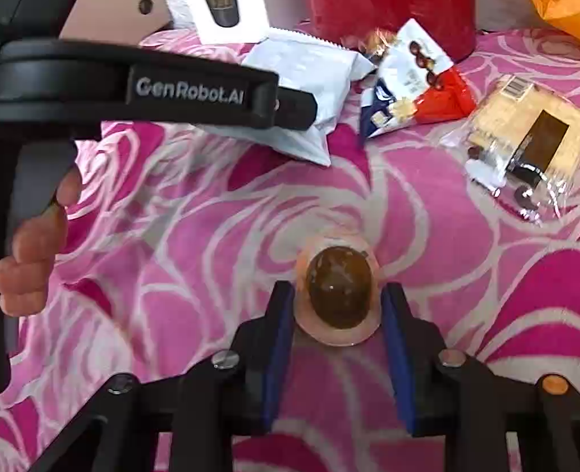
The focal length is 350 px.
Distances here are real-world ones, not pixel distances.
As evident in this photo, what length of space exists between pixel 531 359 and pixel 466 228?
0.205ft

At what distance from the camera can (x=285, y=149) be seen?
6.82 inches

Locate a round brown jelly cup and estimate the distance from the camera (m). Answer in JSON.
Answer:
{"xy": [339, 292], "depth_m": 0.125}

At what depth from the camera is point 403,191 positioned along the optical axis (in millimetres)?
154

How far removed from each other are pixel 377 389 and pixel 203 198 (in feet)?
0.426

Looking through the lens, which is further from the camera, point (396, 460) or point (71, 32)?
point (71, 32)

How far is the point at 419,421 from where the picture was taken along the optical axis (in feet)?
0.217

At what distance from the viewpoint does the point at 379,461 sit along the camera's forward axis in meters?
0.101

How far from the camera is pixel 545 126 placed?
13.1 cm

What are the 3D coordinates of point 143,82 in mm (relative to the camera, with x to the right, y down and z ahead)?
(-37, -36, 76)

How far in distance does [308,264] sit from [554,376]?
3.60 inches

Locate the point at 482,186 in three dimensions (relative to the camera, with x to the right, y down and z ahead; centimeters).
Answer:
(8.8, -2.2, 14.3)

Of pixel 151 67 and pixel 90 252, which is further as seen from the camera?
pixel 90 252

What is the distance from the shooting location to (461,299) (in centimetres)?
12.3

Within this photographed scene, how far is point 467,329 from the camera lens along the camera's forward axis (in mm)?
116

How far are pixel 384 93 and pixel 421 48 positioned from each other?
0.030m

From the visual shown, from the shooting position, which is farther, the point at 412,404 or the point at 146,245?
the point at 146,245

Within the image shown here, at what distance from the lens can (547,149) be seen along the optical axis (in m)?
0.126
